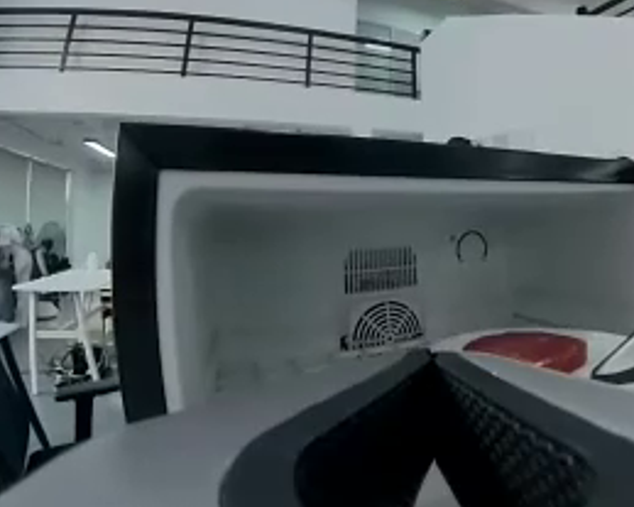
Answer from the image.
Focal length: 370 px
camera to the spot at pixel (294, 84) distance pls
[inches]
163.4 inches

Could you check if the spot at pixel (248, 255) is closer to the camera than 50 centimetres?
Yes

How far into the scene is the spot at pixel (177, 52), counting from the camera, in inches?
153.5 inches

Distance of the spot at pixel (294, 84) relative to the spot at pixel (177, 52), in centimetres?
140.1 centimetres

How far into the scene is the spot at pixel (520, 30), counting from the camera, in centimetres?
249.7 centimetres

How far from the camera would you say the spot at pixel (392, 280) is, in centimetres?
41.8 centimetres

